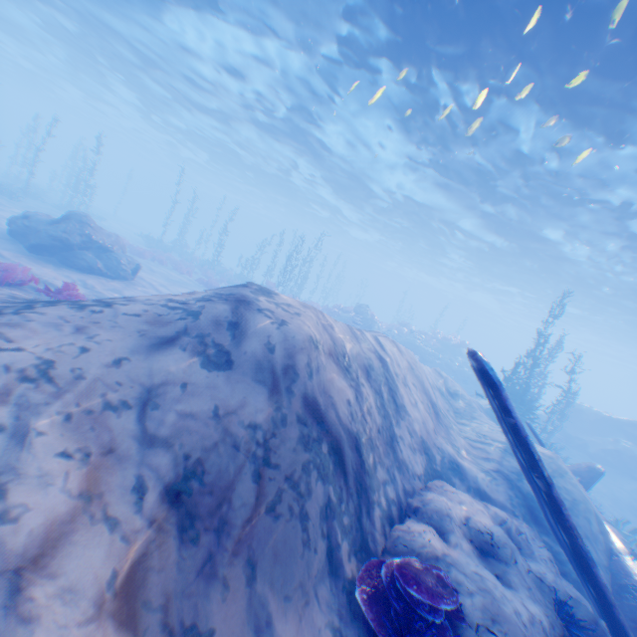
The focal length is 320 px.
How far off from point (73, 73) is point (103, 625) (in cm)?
4694

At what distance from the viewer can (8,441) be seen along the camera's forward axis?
2562 millimetres

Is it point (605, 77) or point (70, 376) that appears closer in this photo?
point (70, 376)

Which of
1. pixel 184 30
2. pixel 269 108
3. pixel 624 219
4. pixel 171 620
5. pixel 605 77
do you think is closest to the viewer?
pixel 171 620

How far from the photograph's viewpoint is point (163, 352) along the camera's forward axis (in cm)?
390

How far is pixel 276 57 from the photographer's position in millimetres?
15172

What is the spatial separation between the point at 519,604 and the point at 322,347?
14.8 ft

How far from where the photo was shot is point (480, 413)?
1269cm

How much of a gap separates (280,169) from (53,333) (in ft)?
110

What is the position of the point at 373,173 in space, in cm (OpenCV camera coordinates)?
(406, -1064, 2341)

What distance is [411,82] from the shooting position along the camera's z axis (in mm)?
12844

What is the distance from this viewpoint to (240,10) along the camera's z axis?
13.2 meters

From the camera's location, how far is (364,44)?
39.4 ft

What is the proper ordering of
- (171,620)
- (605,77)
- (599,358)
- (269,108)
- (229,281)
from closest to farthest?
(171,620)
(605,77)
(269,108)
(229,281)
(599,358)

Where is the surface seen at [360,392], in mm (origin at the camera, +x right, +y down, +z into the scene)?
(776, 1360, 5844)

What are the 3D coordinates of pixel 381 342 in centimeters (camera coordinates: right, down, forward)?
(167, 64, 841)

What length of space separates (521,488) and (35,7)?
1479 inches

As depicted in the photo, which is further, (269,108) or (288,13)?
(269,108)

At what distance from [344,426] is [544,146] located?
14819 mm

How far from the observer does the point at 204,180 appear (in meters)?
64.5

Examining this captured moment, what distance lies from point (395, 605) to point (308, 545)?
4.20 feet

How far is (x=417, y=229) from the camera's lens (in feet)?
105
